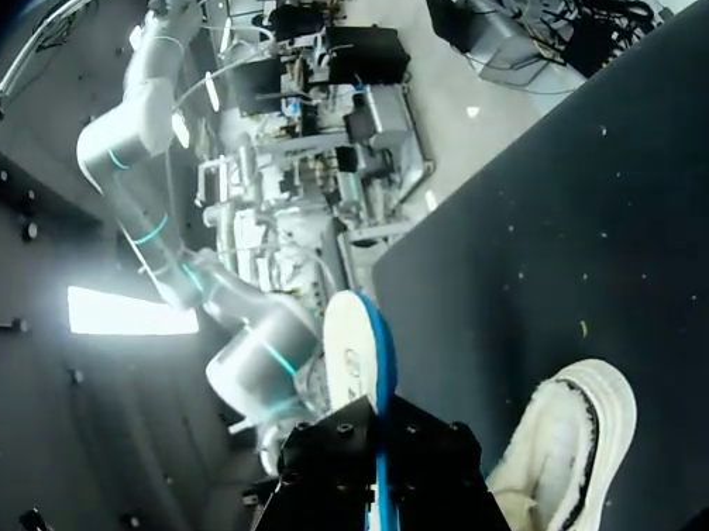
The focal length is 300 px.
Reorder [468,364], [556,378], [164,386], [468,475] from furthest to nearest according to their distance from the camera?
[164,386], [468,364], [556,378], [468,475]

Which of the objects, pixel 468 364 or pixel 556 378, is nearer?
pixel 556 378

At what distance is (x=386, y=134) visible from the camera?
1786mm

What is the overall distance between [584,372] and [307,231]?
488.2cm

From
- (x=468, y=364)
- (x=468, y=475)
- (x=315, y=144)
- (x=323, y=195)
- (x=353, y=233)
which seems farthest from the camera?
(x=323, y=195)

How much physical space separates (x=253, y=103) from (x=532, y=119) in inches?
72.14

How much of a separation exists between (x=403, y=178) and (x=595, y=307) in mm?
1999

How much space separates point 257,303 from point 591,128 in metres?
0.440

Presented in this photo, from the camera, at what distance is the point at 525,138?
0.194 meters

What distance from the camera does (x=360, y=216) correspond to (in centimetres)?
323.5

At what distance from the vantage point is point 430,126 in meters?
1.644

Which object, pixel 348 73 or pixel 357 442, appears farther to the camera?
pixel 348 73

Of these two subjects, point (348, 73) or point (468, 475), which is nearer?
point (468, 475)

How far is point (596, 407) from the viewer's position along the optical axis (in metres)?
0.118

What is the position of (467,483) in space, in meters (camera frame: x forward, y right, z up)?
(0.058, 0.028, -0.056)

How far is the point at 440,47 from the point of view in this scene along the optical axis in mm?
1309

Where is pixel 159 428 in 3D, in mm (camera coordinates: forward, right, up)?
(2347, -2159, -1675)

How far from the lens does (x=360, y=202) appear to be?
3105mm

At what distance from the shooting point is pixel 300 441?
7.8 centimetres

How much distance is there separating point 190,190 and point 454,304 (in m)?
4.724

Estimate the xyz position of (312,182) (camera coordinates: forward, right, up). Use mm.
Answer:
(3776, -559, 1089)

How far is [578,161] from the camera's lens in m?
0.148

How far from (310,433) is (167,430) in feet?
11.906
